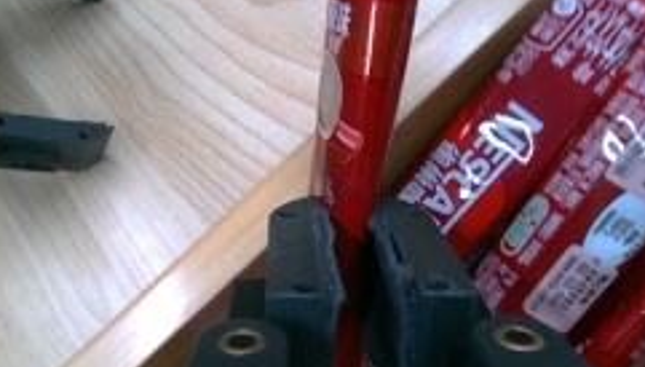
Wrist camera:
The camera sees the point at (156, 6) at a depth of 246mm.
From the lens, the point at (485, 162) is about 124mm away.
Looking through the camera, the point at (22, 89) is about 246mm away.
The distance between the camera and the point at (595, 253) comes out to 111mm.
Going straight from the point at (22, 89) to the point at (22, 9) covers 45mm.
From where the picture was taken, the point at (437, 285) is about 76mm away.
